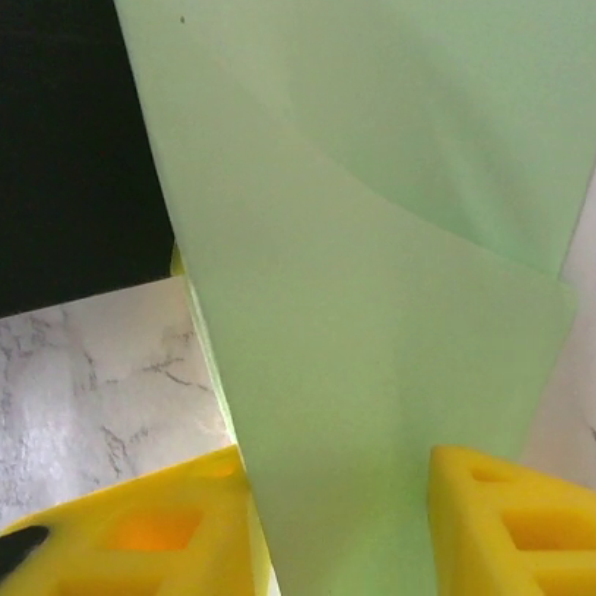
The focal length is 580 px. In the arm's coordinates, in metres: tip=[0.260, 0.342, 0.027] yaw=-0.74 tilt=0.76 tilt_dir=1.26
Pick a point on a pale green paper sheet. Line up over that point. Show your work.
Pale green paper sheet: at (378, 76)
Spot straight below the gripper: (354, 471)
Error right in the image ≈ 0.003 m
Error up in the image ≈ 0.073 m
Image right, in the arm's axes = (cos(yaw), sin(yaw)) = (cos(-0.74), sin(-0.74)) = (0.738, -0.674)
Image up, in the arm's axes = (-sin(yaw), cos(yaw)) = (0.674, 0.738)
Move = error right × image right + error up × image up = 0.003 × (0.738, -0.674) + 0.073 × (0.674, 0.738) = (0.051, 0.052) m
New position = tip + move = (0.260, 0.342) + (0.051, 0.052) = (0.311, 0.394) m
Length of the move = √(0.051² + 0.052²) = 0.073 m
Lined up before moving (within 0.02 m)? 0.073 ≥ 0.02, so no
